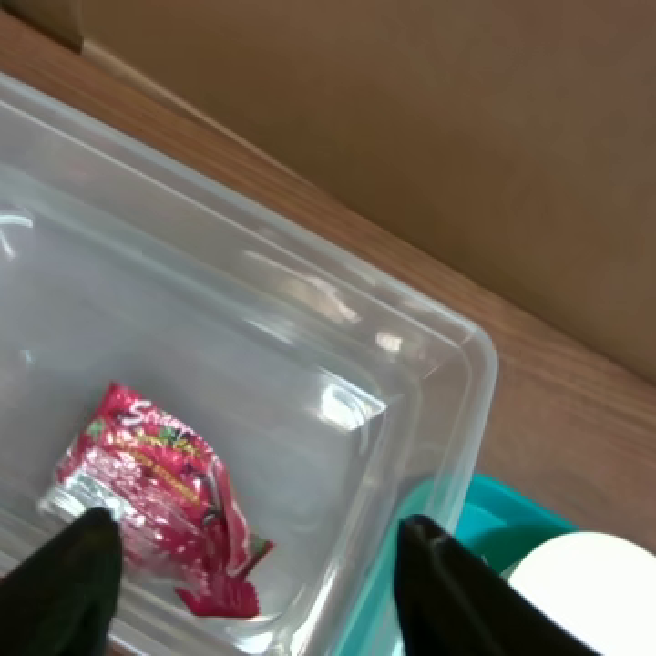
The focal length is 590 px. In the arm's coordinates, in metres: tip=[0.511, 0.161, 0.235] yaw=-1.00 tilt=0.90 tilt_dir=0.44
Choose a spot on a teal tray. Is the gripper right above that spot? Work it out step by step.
Teal tray: pixel (507, 525)
Spot straight below the gripper: (184, 578)
Offset right in the image ≈ 0.183 m
Offset up in the image ≈ 0.032 m
Image right, in the arm's axes = (cos(yaw), sin(yaw)) = (cos(-1.00), sin(-1.00)) = (0.540, -0.841)
Image up, in the arm's axes = (-sin(yaw), cos(yaw)) = (0.841, 0.540)
Move = offset right * image right + offset up * image up = 0.183 * (0.540, -0.841) + 0.032 * (0.841, 0.540) = (0.126, -0.137) m
New position = tip + move = (0.511, 0.161) + (0.126, -0.137) = (0.637, 0.024) m
Length of the move = sqrt(0.126^2 + (-0.137)^2) = 0.186 m
Lined up (within 0.02 m)? 0.186 >= 0.02, so no
